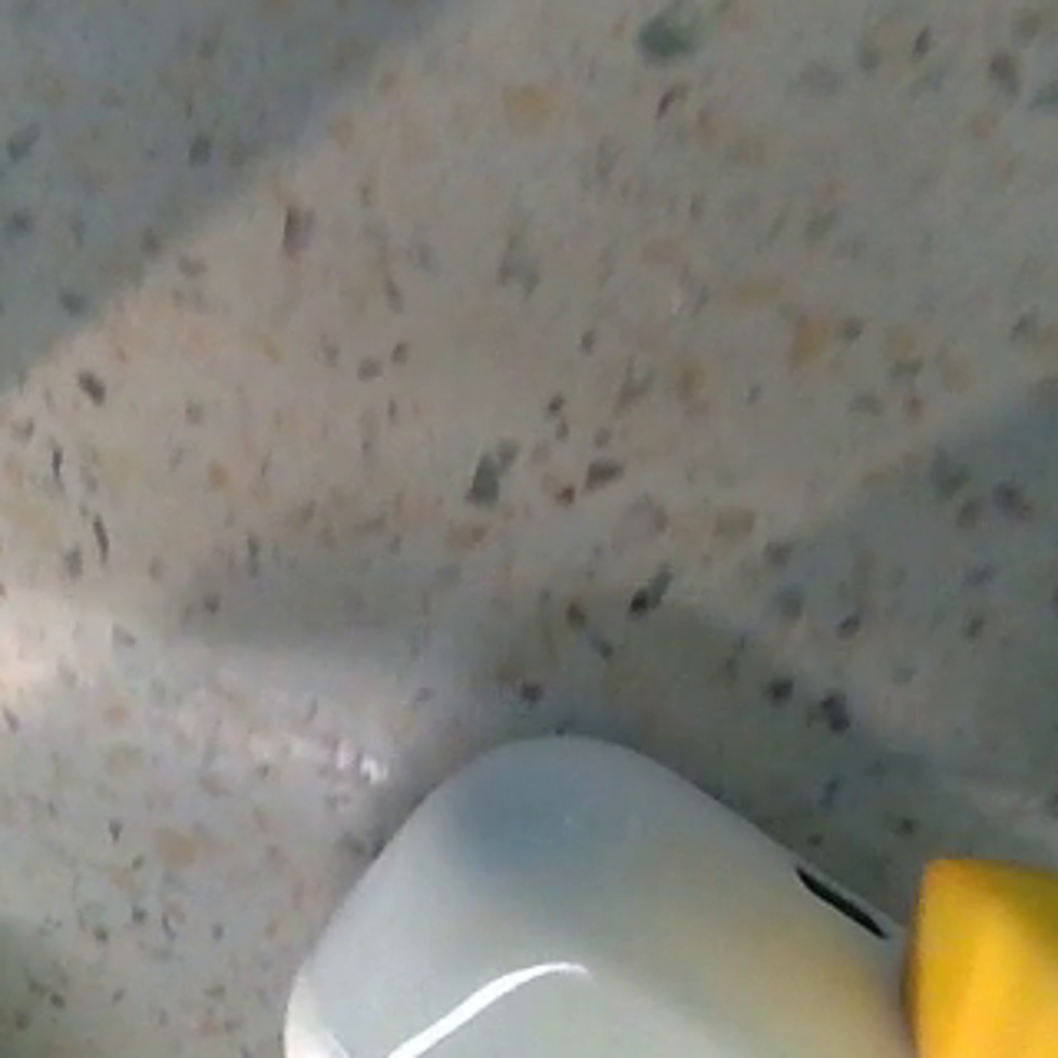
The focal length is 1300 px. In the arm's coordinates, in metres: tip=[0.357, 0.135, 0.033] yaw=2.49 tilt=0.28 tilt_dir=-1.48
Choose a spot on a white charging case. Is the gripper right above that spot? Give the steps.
White charging case: pixel (613, 1033)
Spot straight below the gripper: (431, 896)
Error right in the image ≈ 0.014 m
Error up in the image ≈ -0.007 m
Image right, in the arm's axes = (cos(yaw), sin(yaw)) = (cos(2.49), sin(2.49)) = (-0.795, 0.606)
Image up, in the arm's axes = (-sin(yaw), cos(yaw)) = (-0.606, -0.795)
Move = error right · image right + error up · image up = 0.014 · (-0.795, 0.606) + (-0.007) · (-0.606, -0.795) = (-0.007, 0.014) m
Goal = tip + move = (0.357, 0.135) + (-0.007, 0.014) = (0.350, 0.149) m
Distance to move = √((-0.007)² + 0.014²) = 0.016 m
Lined up (within 0.02 m)? 0.016 < 0.02, so yes
